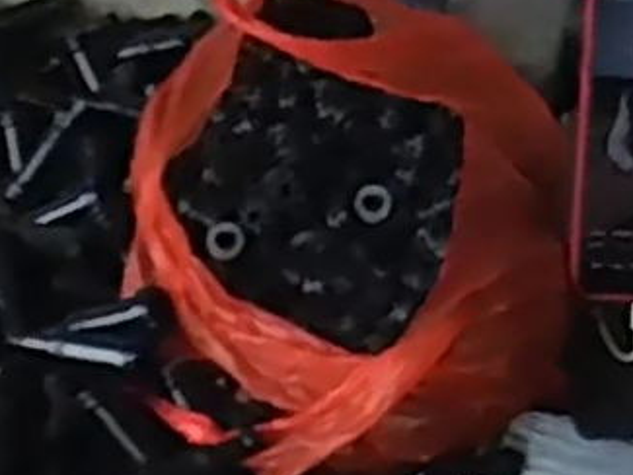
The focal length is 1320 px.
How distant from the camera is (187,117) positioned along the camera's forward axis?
2.277 feet

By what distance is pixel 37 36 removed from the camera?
871 mm

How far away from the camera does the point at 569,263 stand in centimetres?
64.7

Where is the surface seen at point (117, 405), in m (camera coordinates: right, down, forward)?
(-0.088, 0.076, 0.619)

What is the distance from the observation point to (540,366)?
2.078ft

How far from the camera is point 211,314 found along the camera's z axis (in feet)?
2.099

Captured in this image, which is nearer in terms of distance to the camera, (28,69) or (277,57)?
(277,57)

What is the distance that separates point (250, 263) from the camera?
655 mm

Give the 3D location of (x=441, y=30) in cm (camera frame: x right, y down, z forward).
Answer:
(6.9, -11.5, 72.6)

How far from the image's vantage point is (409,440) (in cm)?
63.1

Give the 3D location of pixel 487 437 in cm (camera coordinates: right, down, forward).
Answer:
(8.5, 9.9, 65.0)

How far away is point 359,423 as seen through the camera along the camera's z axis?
0.595m

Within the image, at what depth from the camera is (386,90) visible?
69.1 centimetres

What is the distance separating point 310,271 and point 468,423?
0.349 feet

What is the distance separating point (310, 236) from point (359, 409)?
0.324 feet

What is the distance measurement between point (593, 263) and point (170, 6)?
394mm

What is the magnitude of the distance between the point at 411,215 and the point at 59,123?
22.5 centimetres

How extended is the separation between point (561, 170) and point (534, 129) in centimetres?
2.9

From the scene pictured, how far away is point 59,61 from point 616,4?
1.252 feet

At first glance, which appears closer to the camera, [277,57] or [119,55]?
[277,57]
